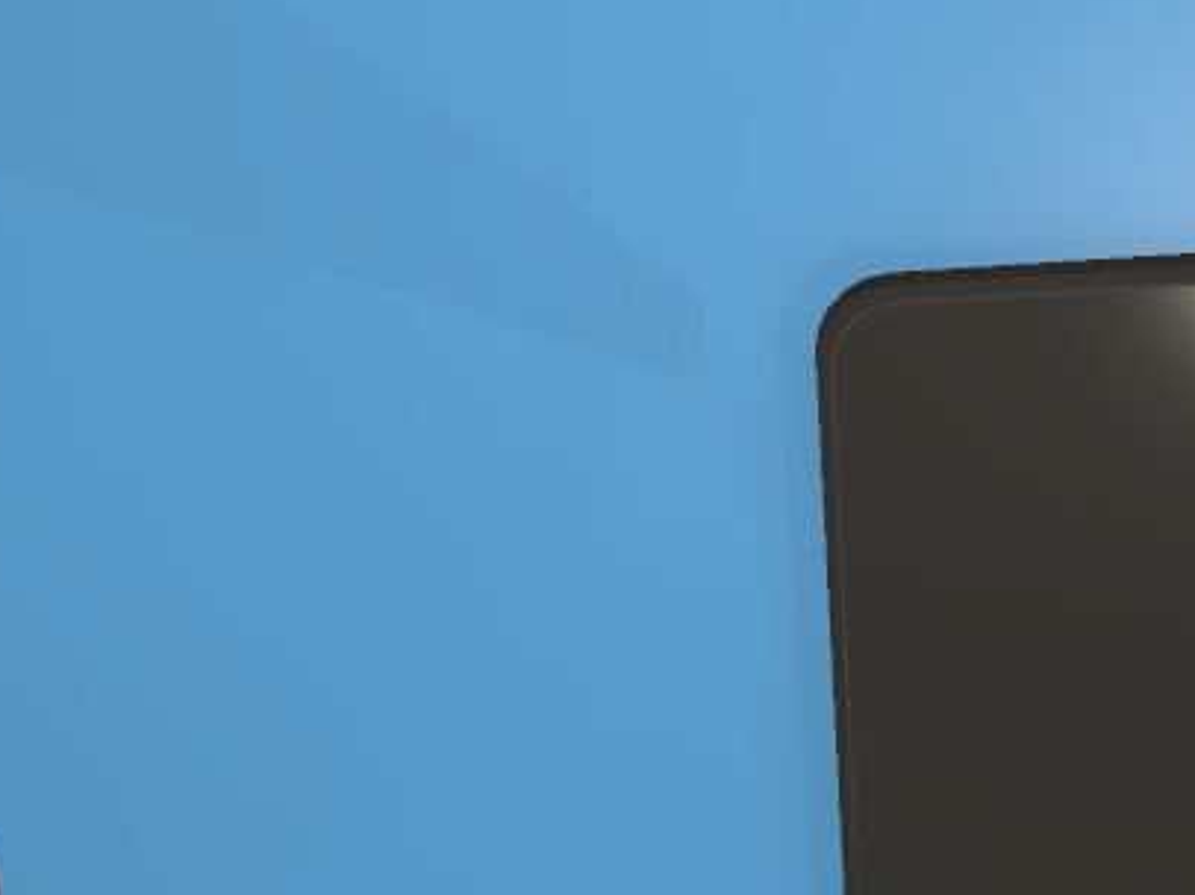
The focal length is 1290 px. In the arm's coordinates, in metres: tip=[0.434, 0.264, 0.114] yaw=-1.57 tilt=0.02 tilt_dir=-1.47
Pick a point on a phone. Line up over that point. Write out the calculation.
Phone: at (1099, 566)
Where the gripper would land: (683, 494)
Error right in the picture ~ 0.054 m
Error up in the picture ~ -0.006 m
Picture right, in the arm's axes = (cos(yaw), sin(yaw)) = (cos(-1.57), sin(-1.57)) = (0.001, -1.000)
Picture up, in the arm's axes = (-sin(yaw), cos(yaw)) = (1.000, 0.001)
Move = error right * picture right + error up * picture up = 0.054 * (0.001, -1.000) + (-0.006) * (1.000, 0.001) = (-0.006, -0.054) m
Goal = tip + move = (0.434, 0.264) + (-0.006, -0.054) = (0.428, 0.210) m
Distance to move = sqrt((-0.006)**2 + (-0.054)**2) = 0.054 m
Lined up before the move (within 0.02 m)? 0.054 >= 0.02, so no
